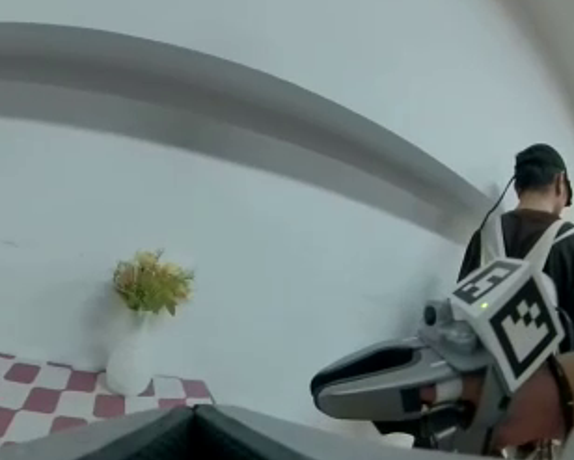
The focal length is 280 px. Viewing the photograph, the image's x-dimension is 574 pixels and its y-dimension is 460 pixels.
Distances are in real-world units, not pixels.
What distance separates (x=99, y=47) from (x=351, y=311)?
97.1cm

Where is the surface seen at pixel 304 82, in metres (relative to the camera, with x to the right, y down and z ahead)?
(0.050, -0.317, 0.607)

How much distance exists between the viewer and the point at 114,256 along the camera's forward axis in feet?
1.82

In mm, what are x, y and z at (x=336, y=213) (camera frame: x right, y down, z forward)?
(144, -49, 858)

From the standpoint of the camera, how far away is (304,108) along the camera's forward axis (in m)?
0.70

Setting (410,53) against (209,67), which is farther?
(410,53)

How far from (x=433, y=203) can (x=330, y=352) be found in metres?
0.67

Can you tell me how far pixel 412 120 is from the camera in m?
0.78

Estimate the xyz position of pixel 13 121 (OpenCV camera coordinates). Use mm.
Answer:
(-588, -283, 435)

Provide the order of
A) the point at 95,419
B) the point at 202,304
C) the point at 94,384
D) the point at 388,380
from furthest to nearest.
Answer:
the point at 202,304, the point at 94,384, the point at 95,419, the point at 388,380

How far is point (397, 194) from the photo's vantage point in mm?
989

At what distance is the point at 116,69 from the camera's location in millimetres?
545

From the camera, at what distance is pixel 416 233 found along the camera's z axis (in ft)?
3.43

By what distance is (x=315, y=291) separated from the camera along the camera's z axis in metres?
0.83

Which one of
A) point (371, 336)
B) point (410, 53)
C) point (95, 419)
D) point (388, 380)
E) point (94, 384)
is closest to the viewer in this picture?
point (388, 380)

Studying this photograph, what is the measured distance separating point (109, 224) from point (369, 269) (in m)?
0.78

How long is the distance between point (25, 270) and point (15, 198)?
0.569ft

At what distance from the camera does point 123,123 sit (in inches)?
22.32

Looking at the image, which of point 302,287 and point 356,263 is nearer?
point 302,287

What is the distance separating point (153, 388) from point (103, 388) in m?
0.12

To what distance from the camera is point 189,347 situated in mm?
644

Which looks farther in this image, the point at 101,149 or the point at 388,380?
the point at 101,149

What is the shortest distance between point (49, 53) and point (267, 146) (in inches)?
22.62
